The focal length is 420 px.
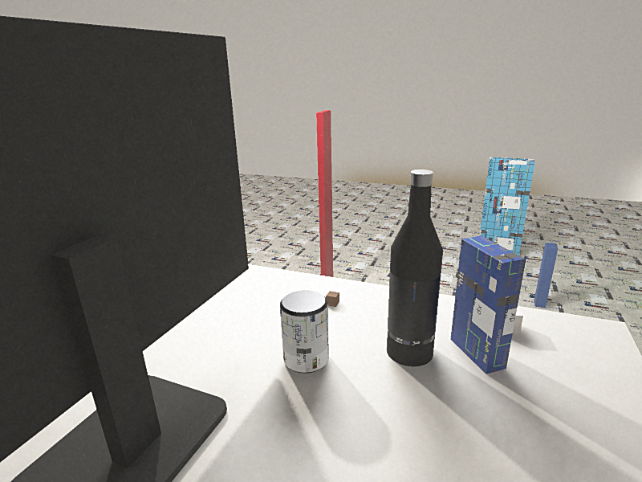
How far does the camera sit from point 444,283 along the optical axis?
9.266 ft

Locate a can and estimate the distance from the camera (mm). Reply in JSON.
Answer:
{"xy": [305, 330], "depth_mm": 612}

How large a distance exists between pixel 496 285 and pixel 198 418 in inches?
17.51

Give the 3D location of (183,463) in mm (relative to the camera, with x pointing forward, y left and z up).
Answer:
(495, 164, -265)

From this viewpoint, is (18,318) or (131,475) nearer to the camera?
(18,318)

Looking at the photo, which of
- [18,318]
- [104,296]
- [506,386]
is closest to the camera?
[18,318]

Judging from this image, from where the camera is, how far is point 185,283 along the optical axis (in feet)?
1.905

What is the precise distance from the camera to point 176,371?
658 mm

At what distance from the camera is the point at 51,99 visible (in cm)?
37.7

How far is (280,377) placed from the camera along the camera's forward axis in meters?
0.638

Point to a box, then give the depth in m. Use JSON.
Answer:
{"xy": [486, 302], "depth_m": 0.608}

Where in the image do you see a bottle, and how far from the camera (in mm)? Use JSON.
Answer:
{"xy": [415, 279], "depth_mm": 597}

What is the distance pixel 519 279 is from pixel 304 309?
30.7cm

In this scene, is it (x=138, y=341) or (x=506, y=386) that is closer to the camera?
(x=138, y=341)

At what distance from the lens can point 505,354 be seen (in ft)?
2.072

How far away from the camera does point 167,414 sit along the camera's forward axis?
0.563m

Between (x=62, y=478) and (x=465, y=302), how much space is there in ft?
1.911

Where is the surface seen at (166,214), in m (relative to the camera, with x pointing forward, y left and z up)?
(0.529, 0.196, 0.034)

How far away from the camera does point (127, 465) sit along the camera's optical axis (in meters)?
0.487

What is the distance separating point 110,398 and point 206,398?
0.162 metres
